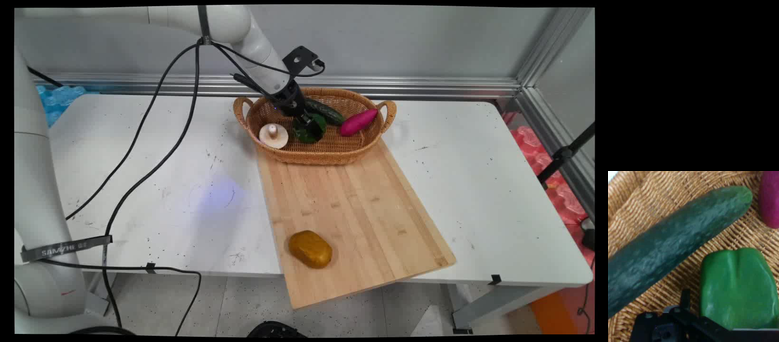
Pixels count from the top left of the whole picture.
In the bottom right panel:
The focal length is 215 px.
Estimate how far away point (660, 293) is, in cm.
21.2
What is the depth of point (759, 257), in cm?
17.1
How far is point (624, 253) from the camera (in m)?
0.151
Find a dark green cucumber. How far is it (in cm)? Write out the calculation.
Position in the image: (665, 254)
Edge pixels: (644, 232), (673, 268)
Span in pixels = sqrt((673 - 644)^2 + (268 - 232)^2) = 46 px
Actual span ≈ 3.5 cm
Depth = focal length * actual span / span in pixels = 215 * 3.5 / 46 = 16.4 cm
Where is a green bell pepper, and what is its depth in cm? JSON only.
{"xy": [738, 285], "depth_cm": 16.0}
